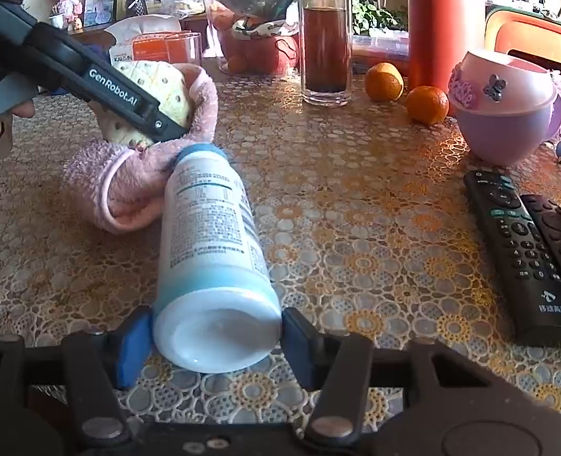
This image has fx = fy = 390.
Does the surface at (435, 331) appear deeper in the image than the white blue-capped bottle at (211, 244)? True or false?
true
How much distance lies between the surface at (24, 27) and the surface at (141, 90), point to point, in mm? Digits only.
78
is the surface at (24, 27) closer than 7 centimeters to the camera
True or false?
false
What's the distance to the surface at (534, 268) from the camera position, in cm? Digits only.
19.4
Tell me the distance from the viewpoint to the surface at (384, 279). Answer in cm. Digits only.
21.8
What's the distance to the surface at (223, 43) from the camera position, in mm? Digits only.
603
